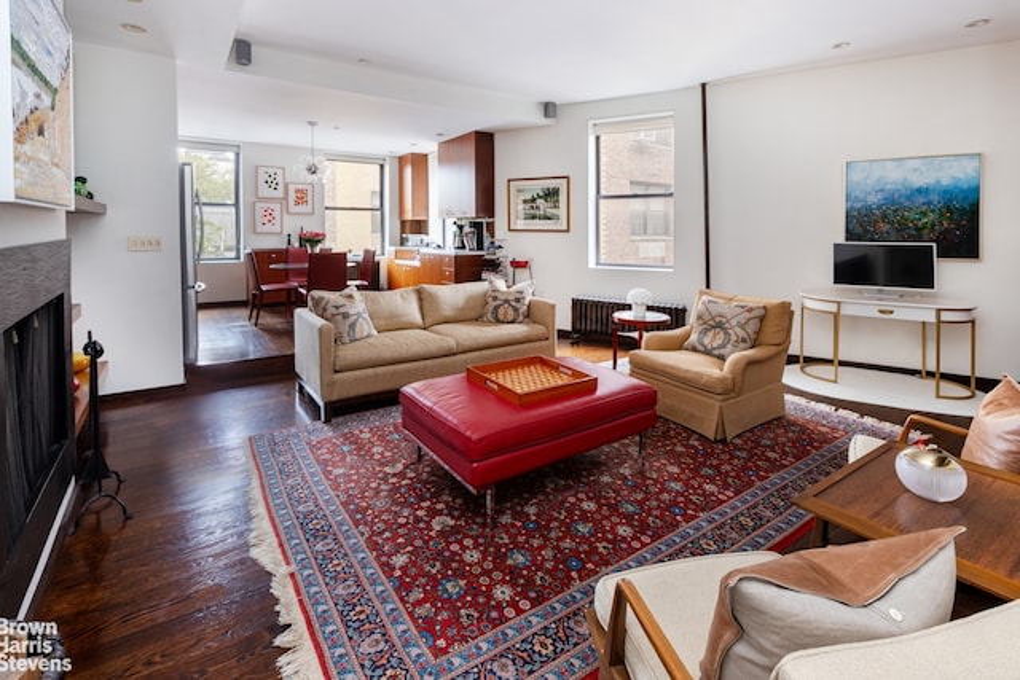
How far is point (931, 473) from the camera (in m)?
1.78
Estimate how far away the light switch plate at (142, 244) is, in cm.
420.7
